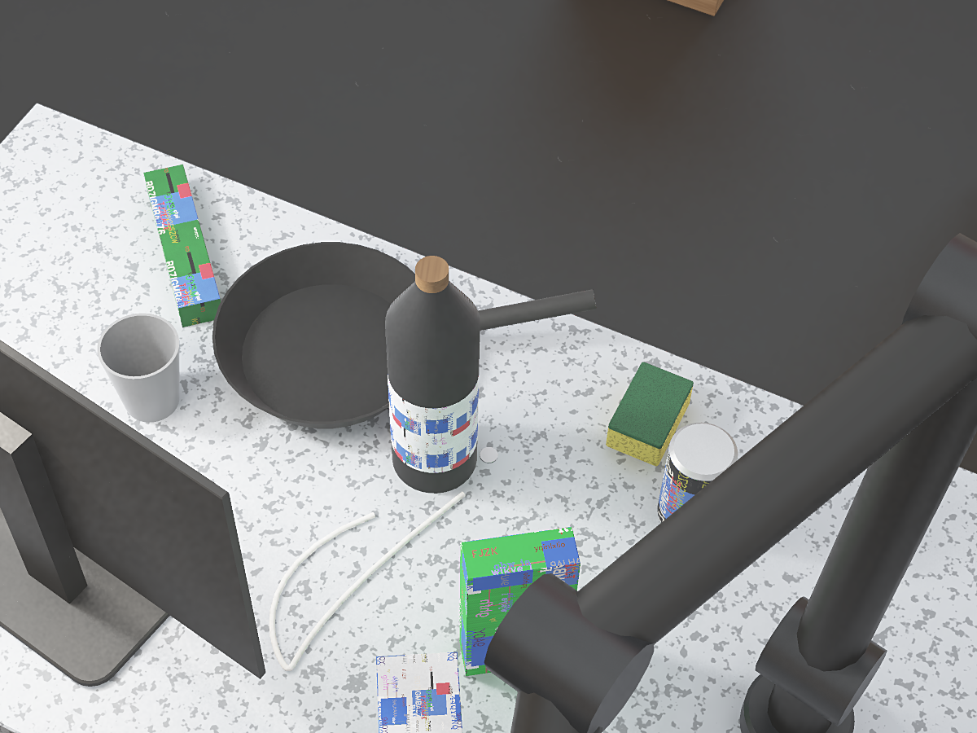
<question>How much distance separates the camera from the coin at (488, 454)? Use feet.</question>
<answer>5.8 ft.</answer>
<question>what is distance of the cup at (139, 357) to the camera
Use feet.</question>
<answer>5.8 ft.</answer>
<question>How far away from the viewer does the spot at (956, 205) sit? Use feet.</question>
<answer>9.1 ft.</answer>
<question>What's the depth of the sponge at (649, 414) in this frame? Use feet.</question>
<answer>5.7 ft.</answer>
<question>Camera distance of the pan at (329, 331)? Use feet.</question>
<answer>6.0 ft.</answer>
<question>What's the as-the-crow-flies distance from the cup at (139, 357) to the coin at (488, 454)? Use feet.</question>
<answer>1.2 ft.</answer>
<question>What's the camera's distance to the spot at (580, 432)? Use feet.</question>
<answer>5.8 ft.</answer>
